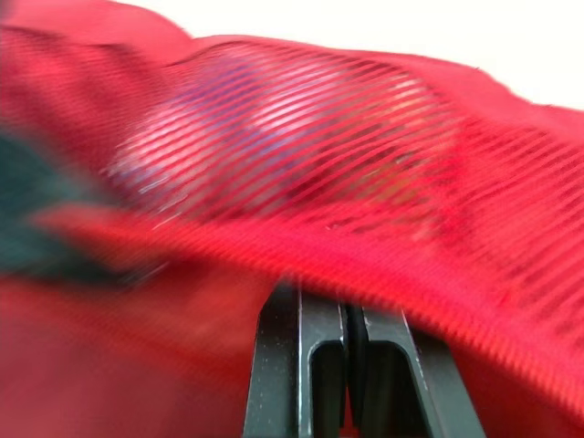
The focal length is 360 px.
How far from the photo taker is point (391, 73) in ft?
0.382

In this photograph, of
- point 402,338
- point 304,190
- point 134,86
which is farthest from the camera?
point 134,86

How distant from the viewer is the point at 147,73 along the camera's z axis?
0.131m

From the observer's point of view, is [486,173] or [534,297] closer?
[534,297]

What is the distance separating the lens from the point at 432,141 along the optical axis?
0.102 metres

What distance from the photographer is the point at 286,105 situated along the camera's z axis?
0.107 meters

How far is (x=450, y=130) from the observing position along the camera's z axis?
106 millimetres

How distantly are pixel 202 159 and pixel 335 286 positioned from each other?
53 mm

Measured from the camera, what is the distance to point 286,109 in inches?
4.18

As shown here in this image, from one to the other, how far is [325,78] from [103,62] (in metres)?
0.085

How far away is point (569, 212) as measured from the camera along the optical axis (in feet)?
0.294

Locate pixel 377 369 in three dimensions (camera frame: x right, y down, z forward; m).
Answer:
(0.015, 0.026, 0.062)

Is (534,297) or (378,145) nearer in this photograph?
(534,297)

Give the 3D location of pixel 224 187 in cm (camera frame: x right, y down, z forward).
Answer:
(-1.8, -0.8, 9.1)

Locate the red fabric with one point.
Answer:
(382, 265)

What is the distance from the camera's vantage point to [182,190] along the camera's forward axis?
3.64 inches

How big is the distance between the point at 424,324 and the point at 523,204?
51mm
